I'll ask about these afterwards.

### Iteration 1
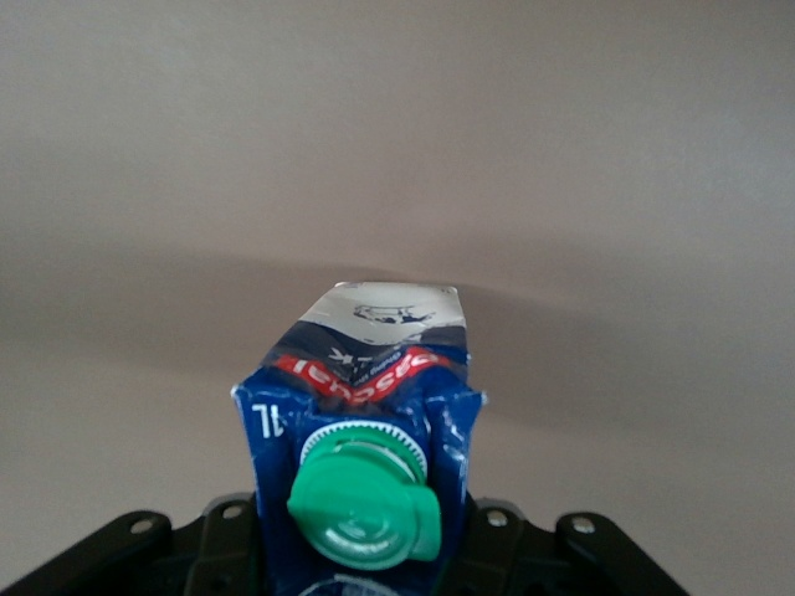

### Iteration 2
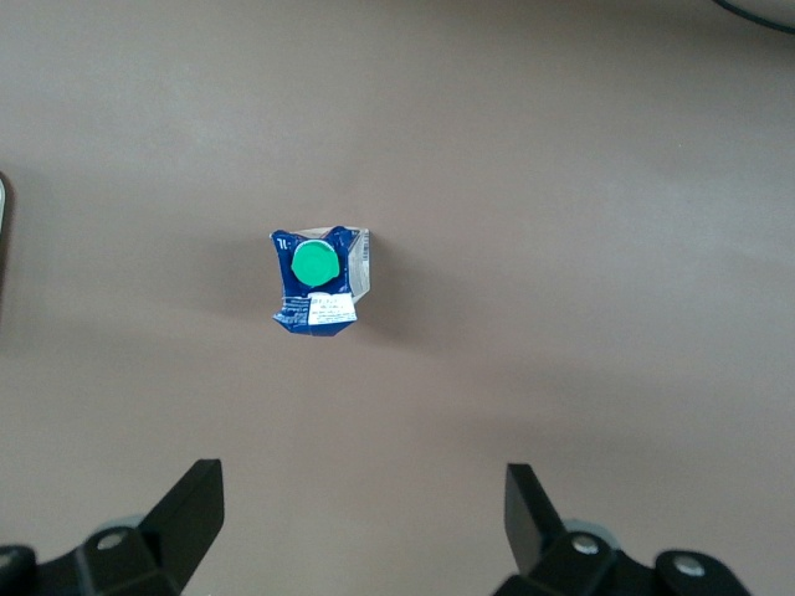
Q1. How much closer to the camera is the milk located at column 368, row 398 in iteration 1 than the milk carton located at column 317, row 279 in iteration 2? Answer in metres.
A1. 0.236 metres

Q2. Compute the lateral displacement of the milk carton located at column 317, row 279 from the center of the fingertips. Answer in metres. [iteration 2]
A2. 0.049 metres to the left

